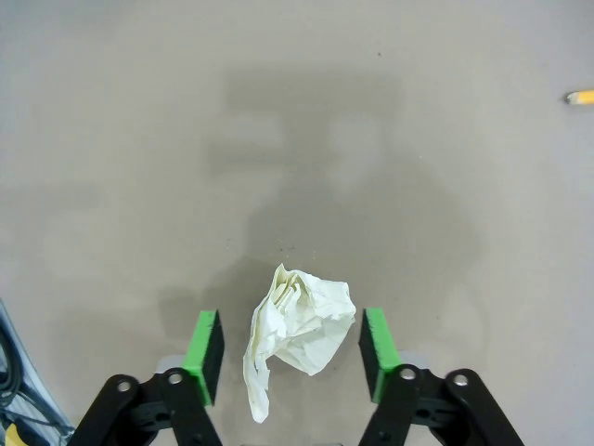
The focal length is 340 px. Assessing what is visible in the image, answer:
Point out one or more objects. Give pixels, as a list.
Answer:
- pencil (580, 98)

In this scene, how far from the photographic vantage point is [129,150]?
0.15m

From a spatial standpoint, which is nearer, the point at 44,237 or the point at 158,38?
the point at 158,38

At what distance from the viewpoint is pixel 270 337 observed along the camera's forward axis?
128 mm

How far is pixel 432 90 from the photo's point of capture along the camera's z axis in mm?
138

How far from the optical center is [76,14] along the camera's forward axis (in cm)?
12.9

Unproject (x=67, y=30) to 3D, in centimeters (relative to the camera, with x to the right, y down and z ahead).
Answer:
(-13.0, -11.3, 13.1)

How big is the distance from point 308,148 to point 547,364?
0.21m

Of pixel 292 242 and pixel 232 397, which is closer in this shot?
pixel 292 242

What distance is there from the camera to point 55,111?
14.2cm

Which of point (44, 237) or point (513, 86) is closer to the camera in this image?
point (513, 86)

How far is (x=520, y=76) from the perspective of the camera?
133 millimetres

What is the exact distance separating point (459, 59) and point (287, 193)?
0.349 ft

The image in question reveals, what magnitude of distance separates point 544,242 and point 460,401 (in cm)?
12.2

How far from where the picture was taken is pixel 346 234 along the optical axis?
15.3 centimetres

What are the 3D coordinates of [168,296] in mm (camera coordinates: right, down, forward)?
(-67, 33, 163)

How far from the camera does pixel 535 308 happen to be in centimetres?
16.0

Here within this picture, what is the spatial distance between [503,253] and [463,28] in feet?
0.38
